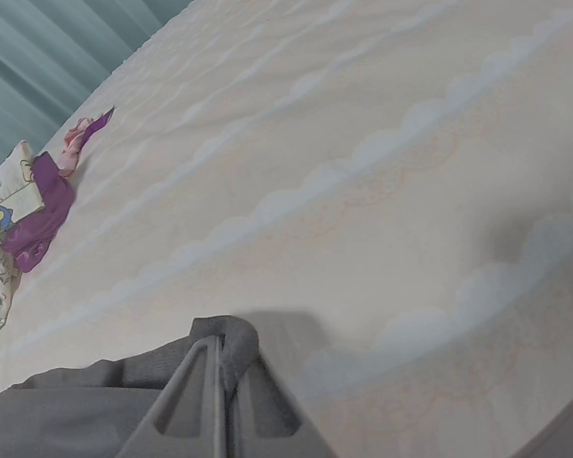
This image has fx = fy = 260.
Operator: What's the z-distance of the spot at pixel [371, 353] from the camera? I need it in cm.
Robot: Estimated at 8.5 centimeters.
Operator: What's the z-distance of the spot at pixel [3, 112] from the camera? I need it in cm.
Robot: I'd estimate 86.5 centimeters.
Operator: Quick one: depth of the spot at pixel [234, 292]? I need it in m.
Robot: Looks like 0.116 meters.
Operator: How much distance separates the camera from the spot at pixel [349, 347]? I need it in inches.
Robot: 3.5 inches.
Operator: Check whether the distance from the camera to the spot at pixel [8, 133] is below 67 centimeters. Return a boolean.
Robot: false
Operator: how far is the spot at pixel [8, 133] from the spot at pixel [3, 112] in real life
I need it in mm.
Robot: Roughly 174 millimeters in a straight line.
